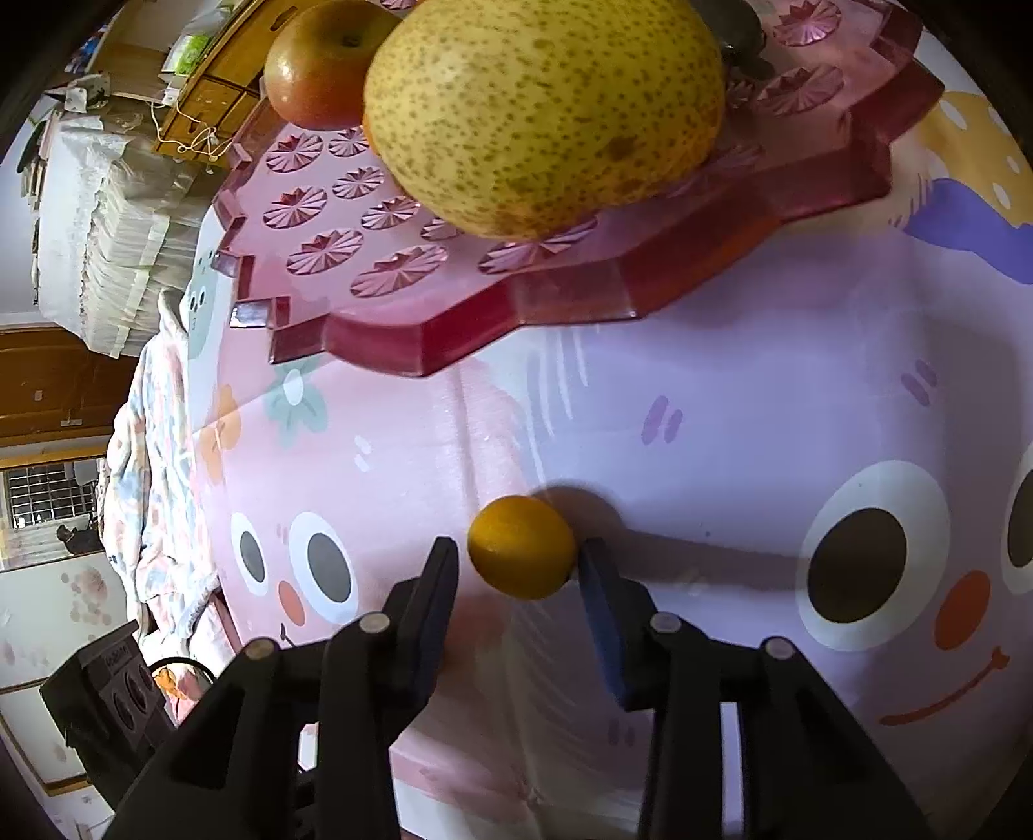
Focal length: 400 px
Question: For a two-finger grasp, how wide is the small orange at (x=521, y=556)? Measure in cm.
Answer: 3 centimetres

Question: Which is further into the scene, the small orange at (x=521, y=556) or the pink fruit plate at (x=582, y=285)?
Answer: the small orange

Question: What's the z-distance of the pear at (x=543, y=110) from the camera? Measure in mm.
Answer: 40 millimetres

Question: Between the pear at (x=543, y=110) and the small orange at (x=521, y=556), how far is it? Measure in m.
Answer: 0.10 metres

